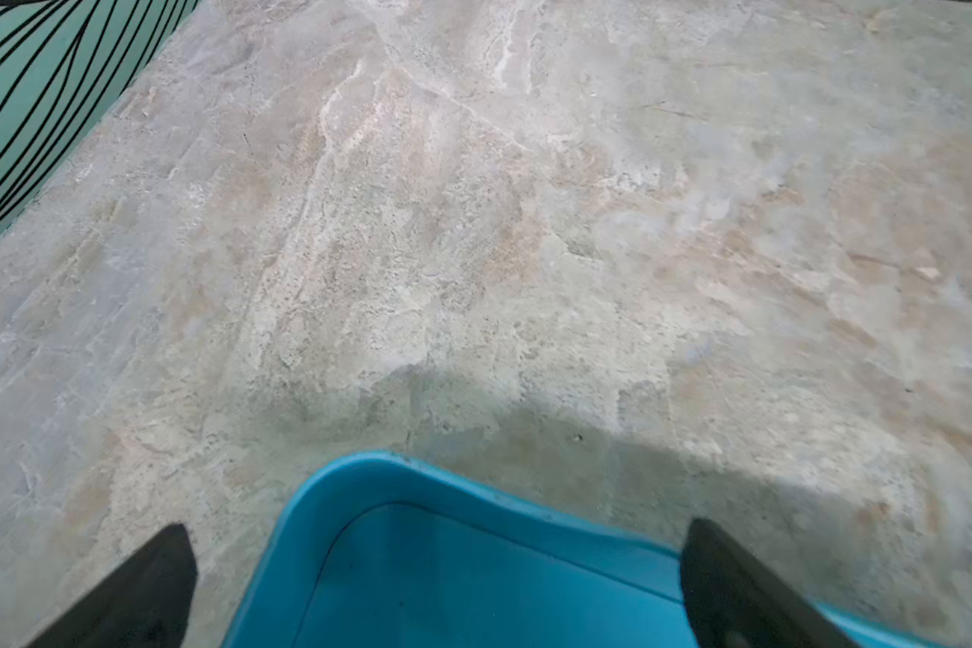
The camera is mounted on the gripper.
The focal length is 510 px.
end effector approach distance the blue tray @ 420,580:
3.0 centimeters.
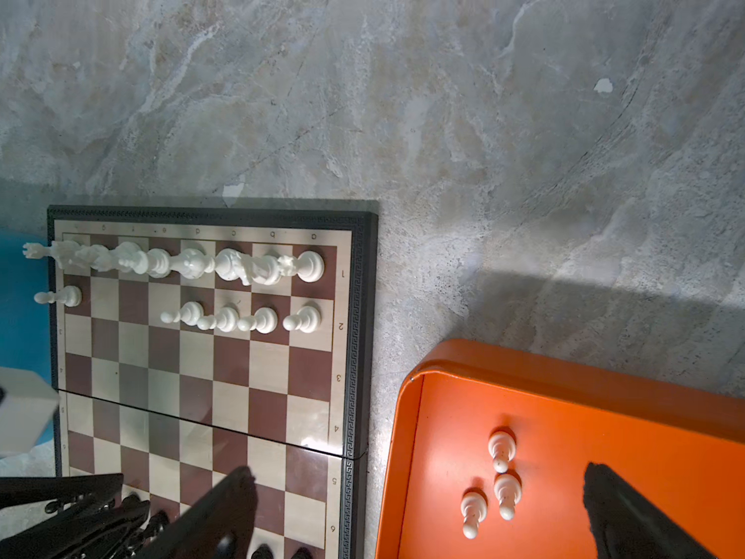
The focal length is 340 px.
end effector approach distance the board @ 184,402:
12.8 centimeters.
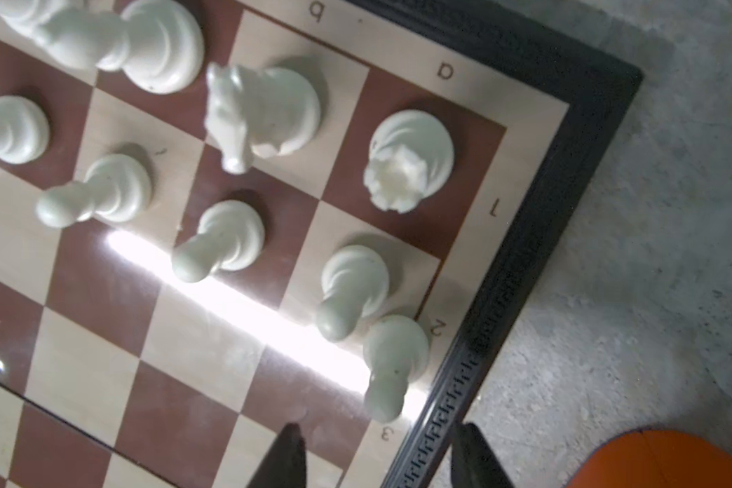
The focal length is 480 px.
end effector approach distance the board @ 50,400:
3.7 centimeters.
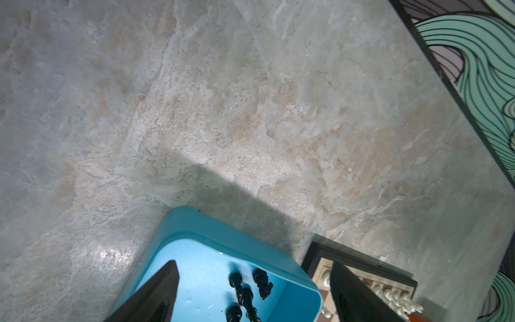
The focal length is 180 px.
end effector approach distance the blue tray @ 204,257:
7.7 centimeters.
